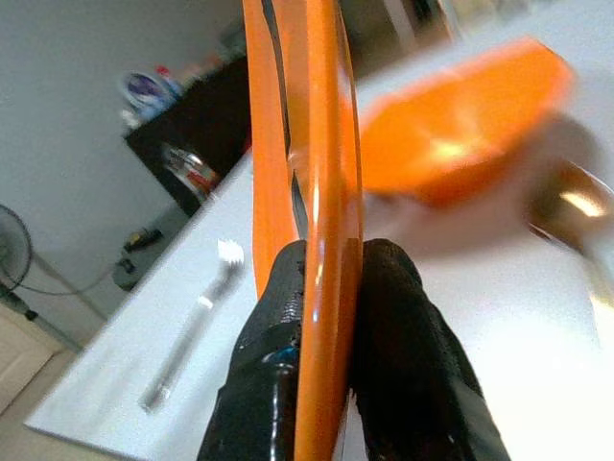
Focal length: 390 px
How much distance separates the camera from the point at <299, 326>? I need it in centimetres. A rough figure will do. 6 cm.
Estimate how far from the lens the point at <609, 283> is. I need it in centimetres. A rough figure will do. 20 cm.
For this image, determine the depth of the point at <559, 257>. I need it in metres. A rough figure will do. 0.23 m.
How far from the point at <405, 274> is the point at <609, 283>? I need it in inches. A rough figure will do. 7 in.
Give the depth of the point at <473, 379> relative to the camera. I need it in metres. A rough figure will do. 0.06 m.
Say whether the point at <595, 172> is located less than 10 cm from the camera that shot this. No.
